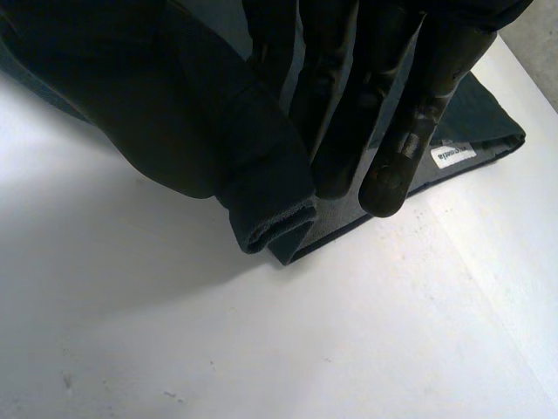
camera depth of the spot at (x=373, y=225): 0.20 m.
camera depth of the spot at (x=255, y=271): 0.15 m.
camera depth of the spot at (x=218, y=326): 0.13 m.
camera depth of the spot at (x=18, y=177): 0.12 m.
